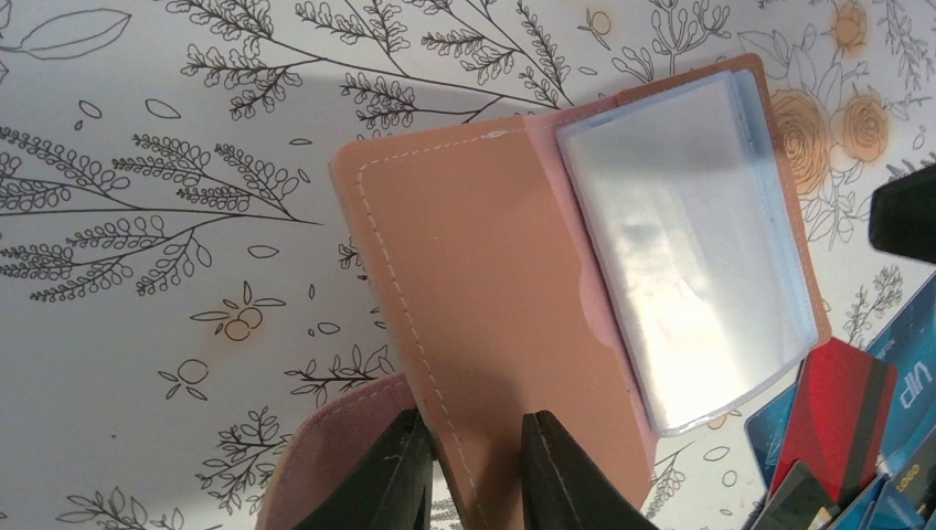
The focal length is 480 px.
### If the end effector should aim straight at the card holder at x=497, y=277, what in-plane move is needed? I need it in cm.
0.4 right / 2.5 up

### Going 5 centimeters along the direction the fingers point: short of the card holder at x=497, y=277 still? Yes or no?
no

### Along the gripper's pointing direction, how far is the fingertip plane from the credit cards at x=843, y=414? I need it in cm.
7.1

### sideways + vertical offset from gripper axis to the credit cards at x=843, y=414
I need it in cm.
14.1 right / 5.8 down

